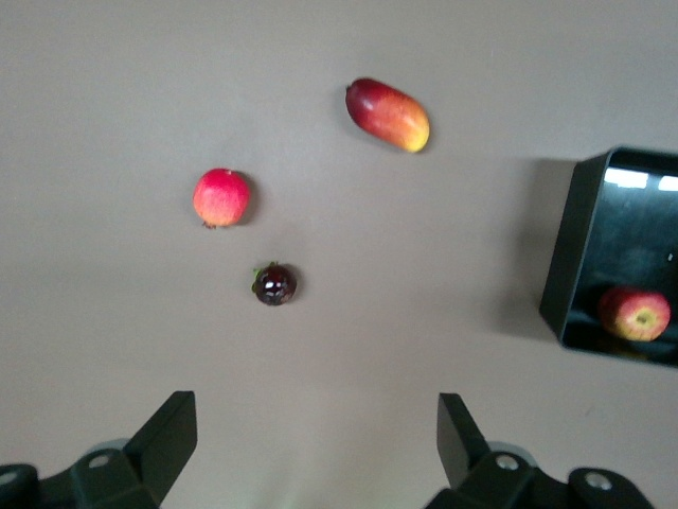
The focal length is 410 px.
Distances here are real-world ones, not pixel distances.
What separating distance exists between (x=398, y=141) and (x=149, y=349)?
0.514 metres

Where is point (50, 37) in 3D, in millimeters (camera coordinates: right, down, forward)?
(-431, -326, 601)

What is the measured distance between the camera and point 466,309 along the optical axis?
1.962 feet

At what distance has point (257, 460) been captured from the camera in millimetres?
688

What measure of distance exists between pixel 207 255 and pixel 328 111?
0.924ft

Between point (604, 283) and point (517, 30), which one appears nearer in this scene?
point (517, 30)

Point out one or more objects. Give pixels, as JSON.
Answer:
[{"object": "box", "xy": [594, 244]}]

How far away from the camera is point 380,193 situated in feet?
1.913

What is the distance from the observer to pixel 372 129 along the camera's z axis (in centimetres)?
52.8

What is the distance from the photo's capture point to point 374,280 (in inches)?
23.91

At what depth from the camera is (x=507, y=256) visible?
577 millimetres

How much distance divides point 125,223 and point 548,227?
628 mm

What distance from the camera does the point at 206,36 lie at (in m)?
0.573

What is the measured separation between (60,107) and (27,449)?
60.5 centimetres

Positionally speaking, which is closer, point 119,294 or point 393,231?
point 393,231

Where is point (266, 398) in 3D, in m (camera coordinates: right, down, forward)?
(-0.123, 0.226, 0.665)

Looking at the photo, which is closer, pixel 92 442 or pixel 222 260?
pixel 222 260

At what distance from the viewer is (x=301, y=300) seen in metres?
0.627
